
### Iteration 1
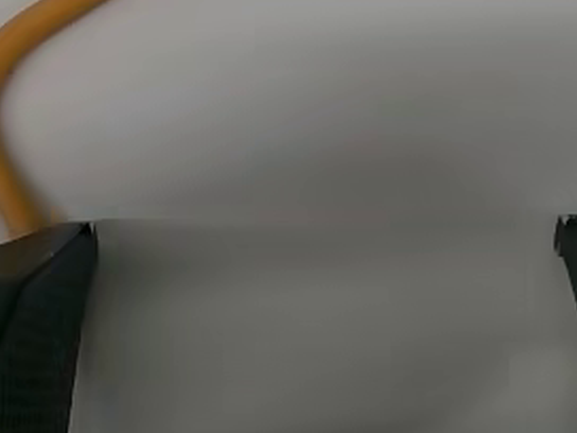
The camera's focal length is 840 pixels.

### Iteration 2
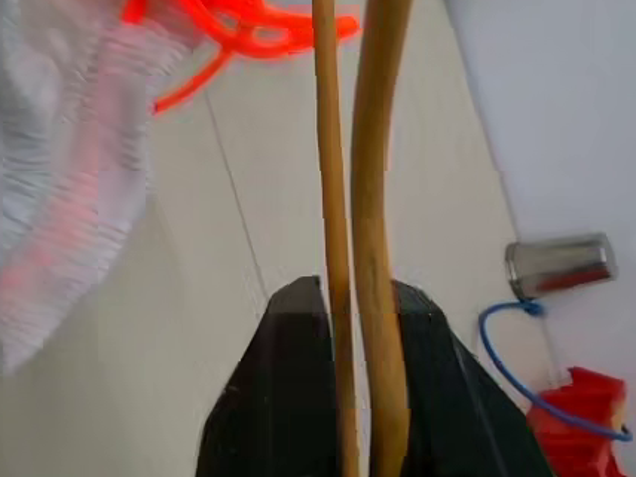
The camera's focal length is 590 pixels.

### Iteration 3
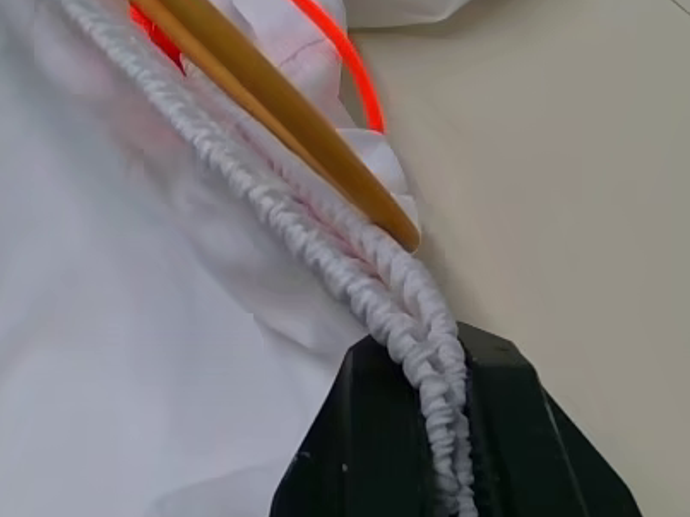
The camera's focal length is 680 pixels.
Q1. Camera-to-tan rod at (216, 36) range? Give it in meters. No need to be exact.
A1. 0.09

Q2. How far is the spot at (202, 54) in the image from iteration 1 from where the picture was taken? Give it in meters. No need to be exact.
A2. 0.11

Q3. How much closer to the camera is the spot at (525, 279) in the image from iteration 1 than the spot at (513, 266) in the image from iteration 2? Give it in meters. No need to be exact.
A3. 0.48

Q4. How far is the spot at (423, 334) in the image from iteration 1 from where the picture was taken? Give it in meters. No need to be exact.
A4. 0.11

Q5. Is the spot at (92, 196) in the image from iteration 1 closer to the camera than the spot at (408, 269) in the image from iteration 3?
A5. nope

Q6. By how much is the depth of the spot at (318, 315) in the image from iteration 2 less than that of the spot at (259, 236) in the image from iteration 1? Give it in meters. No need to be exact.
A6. 0.03

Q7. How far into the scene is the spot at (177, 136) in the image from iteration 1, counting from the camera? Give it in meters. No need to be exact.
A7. 0.11

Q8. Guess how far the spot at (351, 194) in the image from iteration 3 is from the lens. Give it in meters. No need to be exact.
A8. 0.09

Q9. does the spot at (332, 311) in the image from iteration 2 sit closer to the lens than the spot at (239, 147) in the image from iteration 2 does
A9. yep

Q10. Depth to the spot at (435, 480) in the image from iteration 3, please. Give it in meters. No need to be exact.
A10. 0.07

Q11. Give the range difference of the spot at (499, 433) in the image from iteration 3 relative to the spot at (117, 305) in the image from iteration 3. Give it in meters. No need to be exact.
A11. -0.12

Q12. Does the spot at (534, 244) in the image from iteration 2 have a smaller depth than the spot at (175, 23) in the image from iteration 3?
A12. nope

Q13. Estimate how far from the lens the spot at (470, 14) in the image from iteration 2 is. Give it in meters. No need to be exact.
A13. 0.61

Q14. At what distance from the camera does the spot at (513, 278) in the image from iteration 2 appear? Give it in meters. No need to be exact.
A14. 0.60

